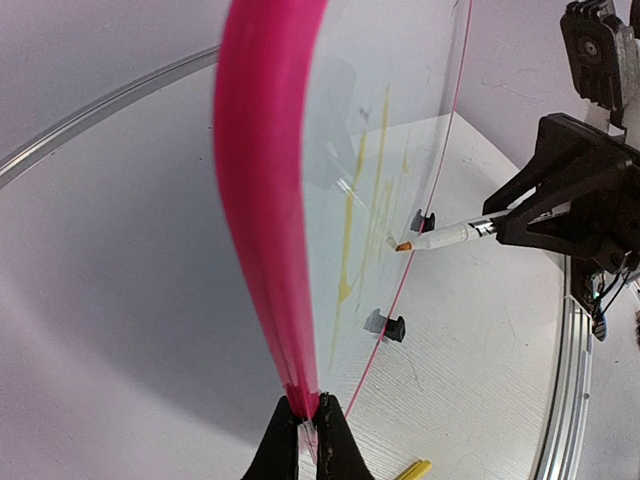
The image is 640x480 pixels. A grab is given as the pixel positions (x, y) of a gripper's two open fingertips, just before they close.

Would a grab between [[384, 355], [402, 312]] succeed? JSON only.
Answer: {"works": true}

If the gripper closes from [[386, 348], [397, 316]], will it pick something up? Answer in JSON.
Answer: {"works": true}

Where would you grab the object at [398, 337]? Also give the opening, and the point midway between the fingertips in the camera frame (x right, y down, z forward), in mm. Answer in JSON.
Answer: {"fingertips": [[384, 313], [401, 350]], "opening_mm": 42, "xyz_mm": [83, 100, 331]}

